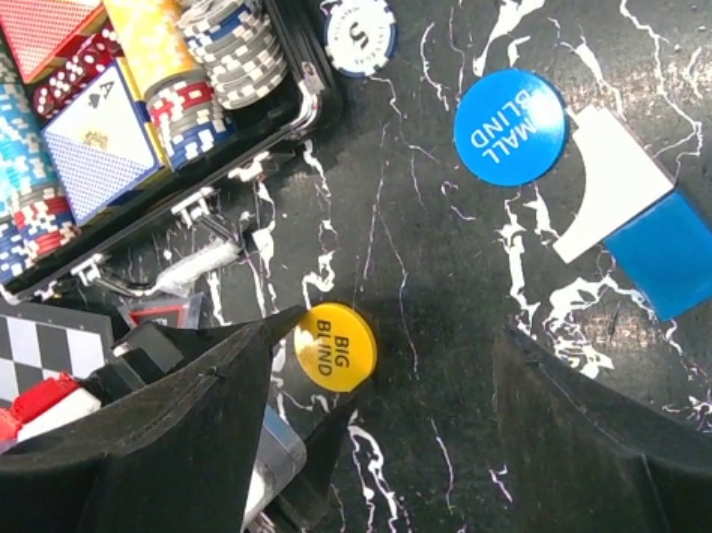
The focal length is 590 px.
**How much more must the gripper move forward for its fingers to be level with the blue button at (509,119) (mm)? Answer in JSON.**
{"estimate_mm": 132}

**Does the TCP fall short of the yellow Big Blind button at (335,347) after 130mm along its heading? Answer in JSON.**
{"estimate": false}

**Could you work out how far sideways the hand must move to line up with the yellow Big Blind button at (335,347) (mm)? Answer in JSON. Positive means left.**
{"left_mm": 26}

